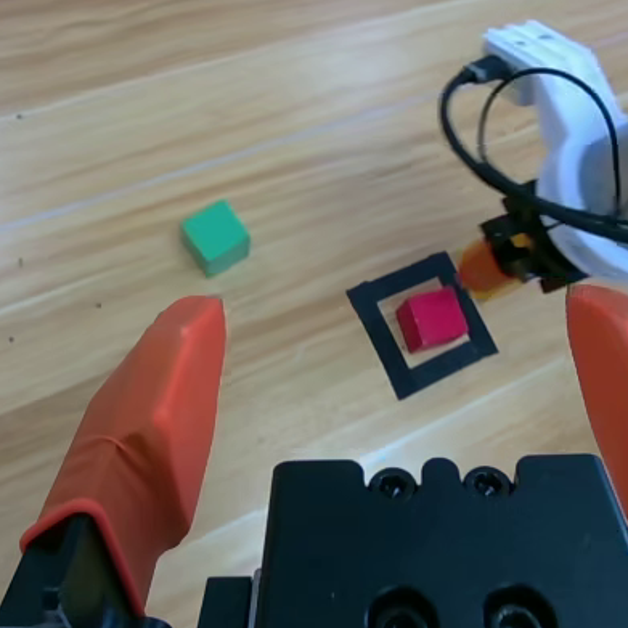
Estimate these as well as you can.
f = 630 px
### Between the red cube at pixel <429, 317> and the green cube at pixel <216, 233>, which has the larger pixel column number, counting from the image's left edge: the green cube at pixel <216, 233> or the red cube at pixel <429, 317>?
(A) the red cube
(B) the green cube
A

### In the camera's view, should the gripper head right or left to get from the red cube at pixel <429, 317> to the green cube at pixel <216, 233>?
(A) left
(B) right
A

